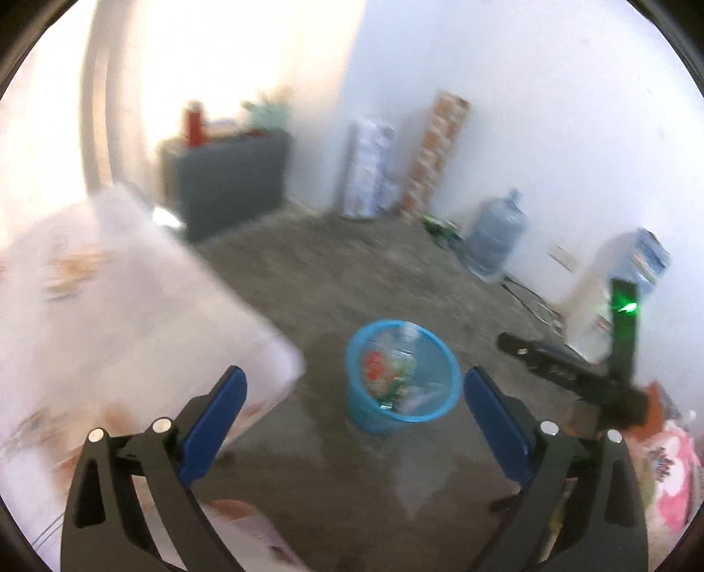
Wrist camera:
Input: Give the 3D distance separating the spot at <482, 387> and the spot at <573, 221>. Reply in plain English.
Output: The actual distance between the spot at <482, 387> and the spot at <573, 221> is close to 151.0 cm.
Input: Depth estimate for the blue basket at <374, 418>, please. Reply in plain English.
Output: The distance from the camera to the blue basket at <374, 418> is 50.2 cm.
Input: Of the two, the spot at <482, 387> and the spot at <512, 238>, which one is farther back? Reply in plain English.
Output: Of the spot at <482, 387> and the spot at <512, 238>, the one sitting further away is the spot at <512, 238>.
